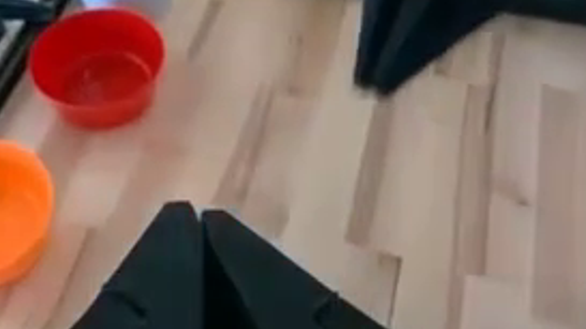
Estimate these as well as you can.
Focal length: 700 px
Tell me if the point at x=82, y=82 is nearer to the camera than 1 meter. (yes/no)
Yes
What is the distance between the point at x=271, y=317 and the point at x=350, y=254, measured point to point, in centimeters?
47.2 centimeters
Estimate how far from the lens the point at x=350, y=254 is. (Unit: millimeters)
541 millimeters
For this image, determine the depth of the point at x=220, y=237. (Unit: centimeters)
9.4 centimeters
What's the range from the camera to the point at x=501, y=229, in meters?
0.563 meters
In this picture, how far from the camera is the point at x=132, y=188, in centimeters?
55.9 centimeters
